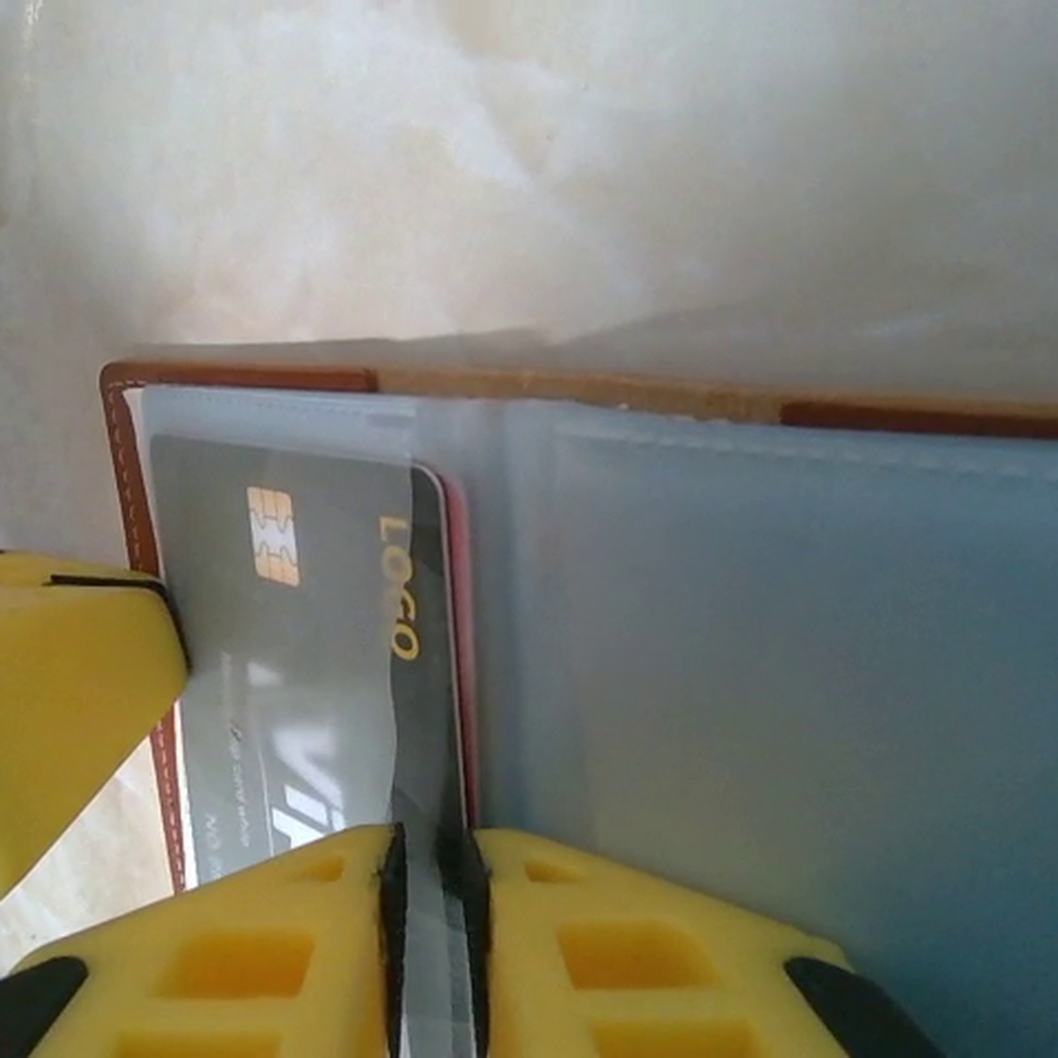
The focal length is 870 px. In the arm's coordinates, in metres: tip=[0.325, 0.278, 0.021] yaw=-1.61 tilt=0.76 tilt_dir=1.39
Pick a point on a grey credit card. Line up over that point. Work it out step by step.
Grey credit card: pixel (311, 664)
Where the gripper would land: (462, 847)
Offset right in the image: about -0.028 m
Offset up in the image: about 0.012 m
Image right, in the arm's axes = (cos(yaw), sin(yaw)) = (cos(-1.61), sin(-1.61)) = (-0.039, -0.999)
Image up, in the arm's axes = (-sin(yaw), cos(yaw)) = (0.999, -0.039)
Move = offset right * image right + offset up * image up = -0.028 * (-0.039, -0.999) + 0.012 * (0.999, -0.039) = (0.013, 0.028) m
Goal = tip + move = (0.325, 0.278) + (0.013, 0.028) = (0.338, 0.306) m
Distance to move = sqrt(0.013^2 + 0.028^2) = 0.031 m
Already lined up (within 0.02 m)? 0.031 >= 0.02, so no
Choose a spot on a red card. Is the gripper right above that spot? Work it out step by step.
Red card: pixel (466, 640)
Where the gripper would land: (462, 847)
Offset right in the image: about -0.003 m
Offset up in the image: about 0.024 m
Image right, in the arm's axes = (cos(yaw), sin(yaw)) = (cos(-1.61), sin(-1.61)) = (-0.039, -0.999)
Image up, in the arm's axes = (-sin(yaw), cos(yaw)) = (0.999, -0.039)
Move = offset right * image right + offset up * image up = -0.003 * (-0.039, -0.999) + 0.024 * (0.999, -0.039) = (0.024, 0.002) m
Goal = tip + move = (0.325, 0.278) + (0.024, 0.002) = (0.349, 0.280) m
Distance to move = sqrt(0.024^2 + 0.002^2) = 0.024 m
Lined up (within 0.02 m)? 0.024 >= 0.02, so no
